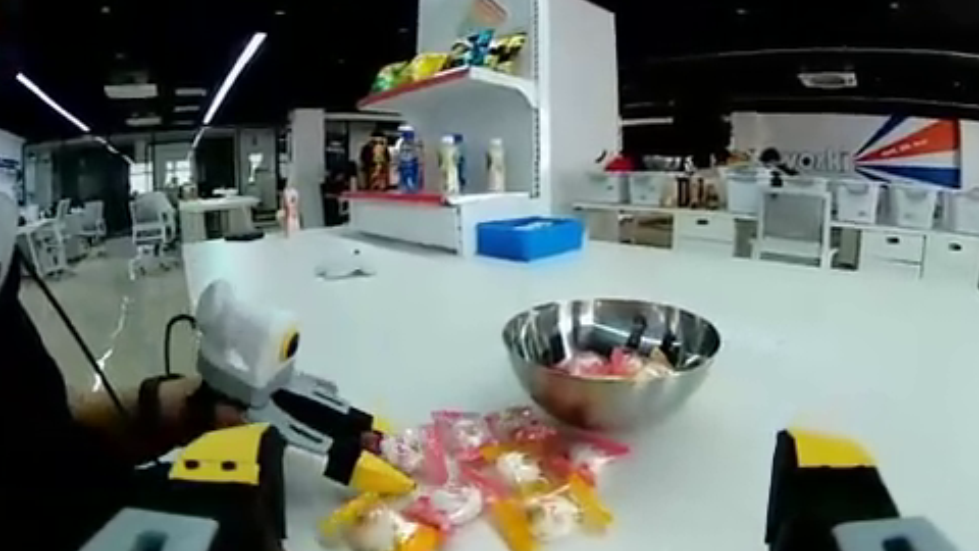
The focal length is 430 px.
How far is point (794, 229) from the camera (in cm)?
202.3
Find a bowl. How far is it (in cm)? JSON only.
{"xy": [610, 358], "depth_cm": 41.1}
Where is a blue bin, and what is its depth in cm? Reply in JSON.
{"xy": [529, 237], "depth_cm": 110.7}
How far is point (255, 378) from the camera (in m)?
0.240
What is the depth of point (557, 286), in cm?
86.5
